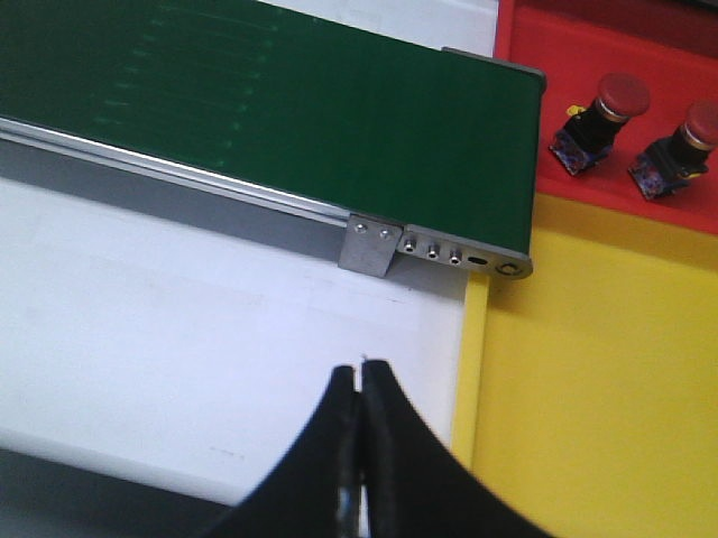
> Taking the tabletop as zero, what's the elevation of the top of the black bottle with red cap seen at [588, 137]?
7.8 cm
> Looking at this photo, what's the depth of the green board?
35.6 cm
